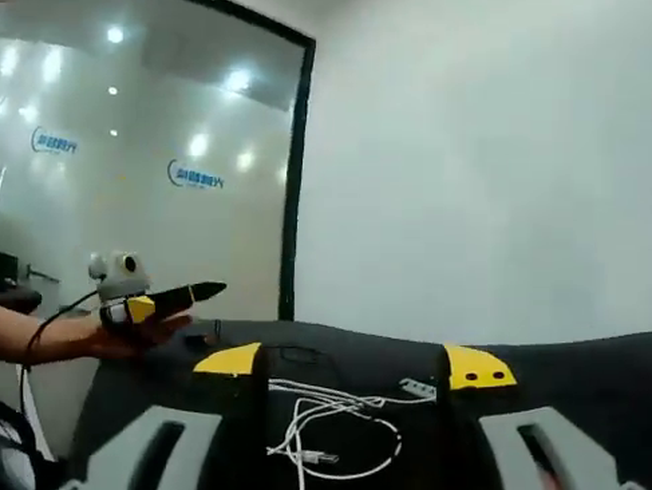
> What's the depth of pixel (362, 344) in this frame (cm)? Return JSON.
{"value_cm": 63.3}
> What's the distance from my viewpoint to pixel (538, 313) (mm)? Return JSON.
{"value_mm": 430}
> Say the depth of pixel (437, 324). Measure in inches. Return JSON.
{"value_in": 24.6}
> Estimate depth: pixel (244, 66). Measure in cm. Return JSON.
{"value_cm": 115.4}
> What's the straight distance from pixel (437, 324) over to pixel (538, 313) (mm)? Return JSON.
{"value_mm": 251}
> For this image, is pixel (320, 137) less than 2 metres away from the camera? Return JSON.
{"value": true}
